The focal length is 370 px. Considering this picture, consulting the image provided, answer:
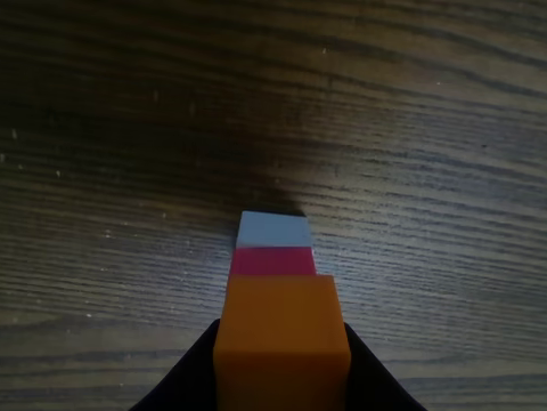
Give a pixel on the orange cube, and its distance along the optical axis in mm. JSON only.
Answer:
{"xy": [282, 320], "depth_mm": 81}

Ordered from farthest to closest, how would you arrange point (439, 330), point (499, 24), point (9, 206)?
point (439, 330), point (9, 206), point (499, 24)

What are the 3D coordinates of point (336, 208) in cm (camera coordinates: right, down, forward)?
(2.5, 0.1, 14.3)

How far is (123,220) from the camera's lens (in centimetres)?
14.4

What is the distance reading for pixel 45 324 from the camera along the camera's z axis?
162 millimetres

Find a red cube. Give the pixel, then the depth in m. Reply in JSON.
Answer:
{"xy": [274, 262], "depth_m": 0.110}

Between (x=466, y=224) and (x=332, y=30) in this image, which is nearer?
(x=332, y=30)

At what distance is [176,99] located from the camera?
0.421 feet

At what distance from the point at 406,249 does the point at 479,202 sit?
3.3 centimetres

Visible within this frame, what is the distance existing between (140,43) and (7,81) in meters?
0.049

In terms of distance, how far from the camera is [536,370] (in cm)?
17.5

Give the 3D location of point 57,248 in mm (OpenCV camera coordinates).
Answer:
(-87, 17, 149)

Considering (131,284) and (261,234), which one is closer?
(261,234)

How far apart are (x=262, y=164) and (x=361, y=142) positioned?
0.122ft

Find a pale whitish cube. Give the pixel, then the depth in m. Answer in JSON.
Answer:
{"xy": [274, 230], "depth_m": 0.131}

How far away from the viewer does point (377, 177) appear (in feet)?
0.456

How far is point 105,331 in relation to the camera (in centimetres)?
16.4

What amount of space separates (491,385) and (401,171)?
122mm

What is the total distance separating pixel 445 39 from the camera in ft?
0.401

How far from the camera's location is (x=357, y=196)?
0.465ft
